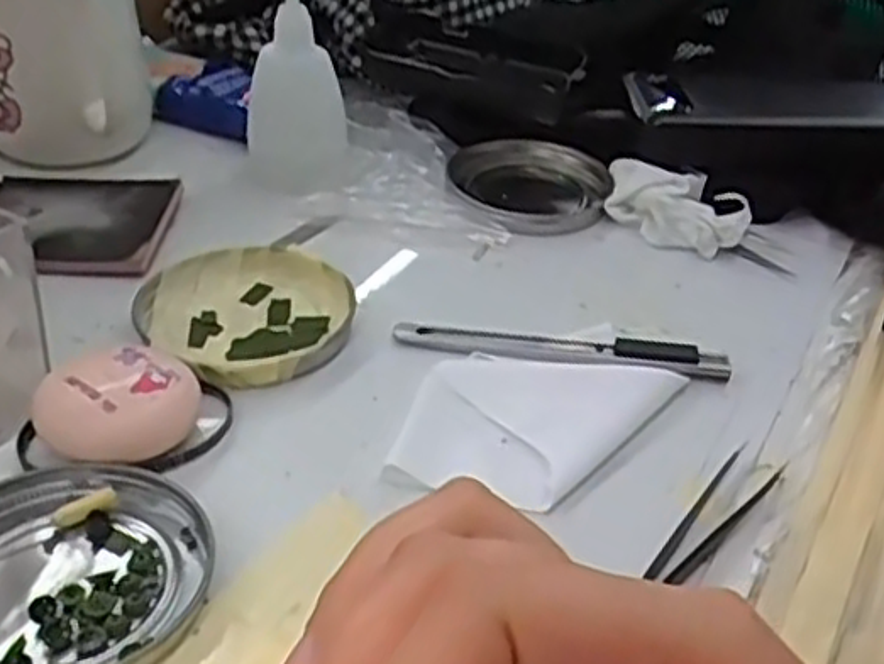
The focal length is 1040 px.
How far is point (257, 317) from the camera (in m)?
0.388
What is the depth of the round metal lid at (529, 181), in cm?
49.3
